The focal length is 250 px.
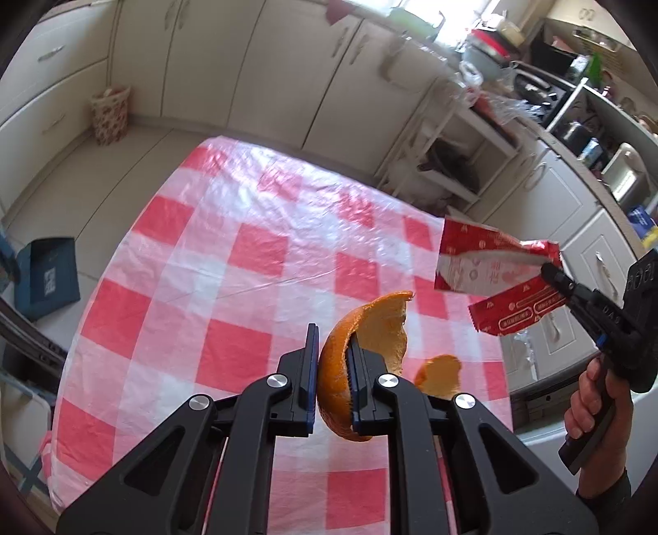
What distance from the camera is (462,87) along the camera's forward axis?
635mm

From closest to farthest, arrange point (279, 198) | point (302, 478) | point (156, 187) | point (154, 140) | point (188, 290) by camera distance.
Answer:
point (302, 478), point (188, 290), point (279, 198), point (156, 187), point (154, 140)

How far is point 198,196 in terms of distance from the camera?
250 mm

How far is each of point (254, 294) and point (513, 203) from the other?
3.217 feet

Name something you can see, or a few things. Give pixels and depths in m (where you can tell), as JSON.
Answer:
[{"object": "red-and-white checked table", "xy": [230, 288], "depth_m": 0.212}, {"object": "wrapper", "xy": [489, 268], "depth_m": 0.190}, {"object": "large orange peel", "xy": [370, 329], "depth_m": 0.127}, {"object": "blue box", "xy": [47, 275]}]

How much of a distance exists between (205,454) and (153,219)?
0.239 meters

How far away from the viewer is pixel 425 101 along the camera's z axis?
32.52 inches

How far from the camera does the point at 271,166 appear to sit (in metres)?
0.328

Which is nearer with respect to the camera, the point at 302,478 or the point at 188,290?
the point at 302,478

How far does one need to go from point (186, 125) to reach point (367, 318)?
1279 mm

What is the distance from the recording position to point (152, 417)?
12.4 centimetres

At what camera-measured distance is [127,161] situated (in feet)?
2.457

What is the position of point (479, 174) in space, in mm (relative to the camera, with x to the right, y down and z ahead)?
(691, -421, 945)

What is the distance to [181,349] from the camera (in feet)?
0.539

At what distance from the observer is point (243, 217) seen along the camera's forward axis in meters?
0.261

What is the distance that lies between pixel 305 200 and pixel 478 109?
0.861 metres

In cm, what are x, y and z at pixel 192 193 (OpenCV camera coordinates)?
(-15.3, -8.3, 24.9)

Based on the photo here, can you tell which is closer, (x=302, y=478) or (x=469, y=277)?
(x=302, y=478)
